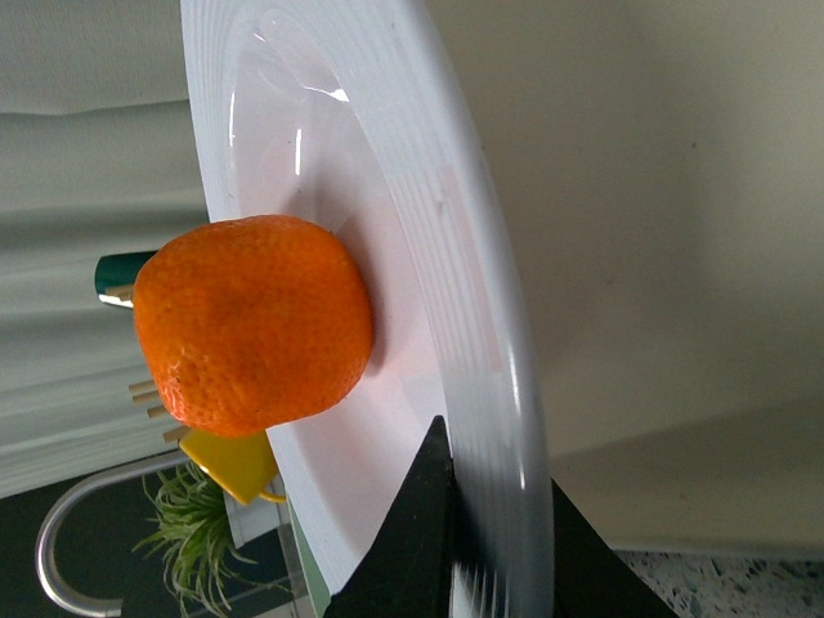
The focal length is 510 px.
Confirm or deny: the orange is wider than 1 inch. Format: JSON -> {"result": true}
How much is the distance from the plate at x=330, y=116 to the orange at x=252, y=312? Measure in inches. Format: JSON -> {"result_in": 2.3}
